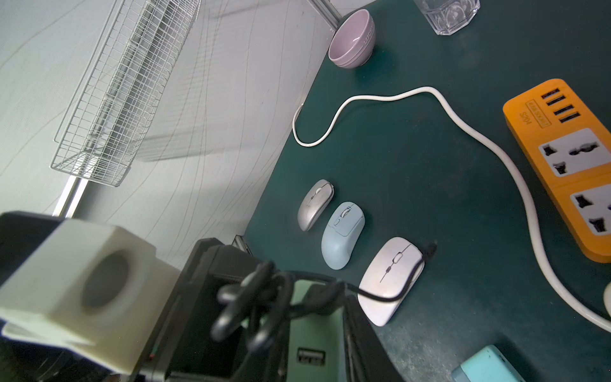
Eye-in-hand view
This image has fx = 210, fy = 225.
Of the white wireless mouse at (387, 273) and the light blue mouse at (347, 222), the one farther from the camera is the light blue mouse.
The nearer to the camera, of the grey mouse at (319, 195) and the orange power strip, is the orange power strip.
